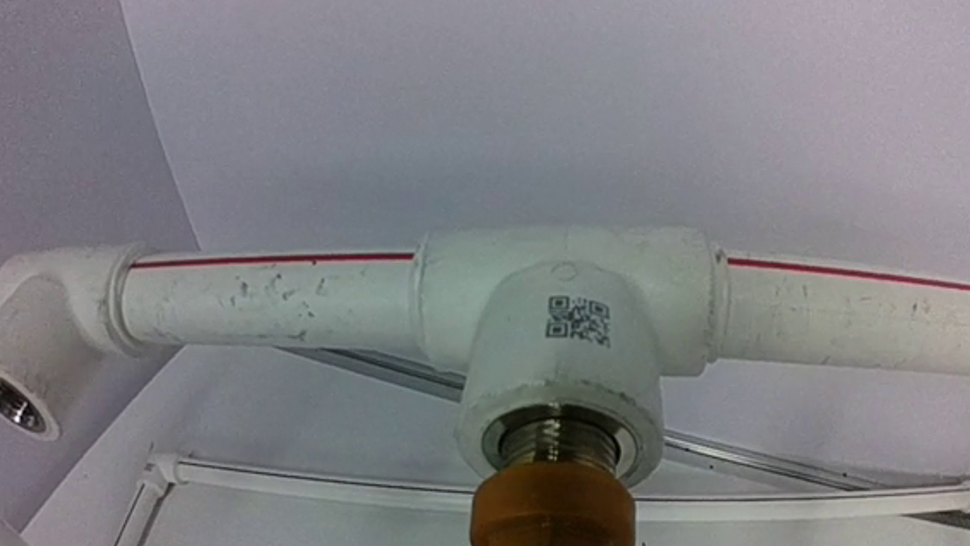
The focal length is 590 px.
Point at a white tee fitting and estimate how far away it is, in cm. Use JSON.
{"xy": [565, 345], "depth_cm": 10.1}
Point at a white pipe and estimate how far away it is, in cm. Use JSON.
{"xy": [315, 299], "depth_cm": 13.0}
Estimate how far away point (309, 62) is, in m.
0.475
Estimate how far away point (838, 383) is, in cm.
49.4
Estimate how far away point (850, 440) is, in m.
0.531
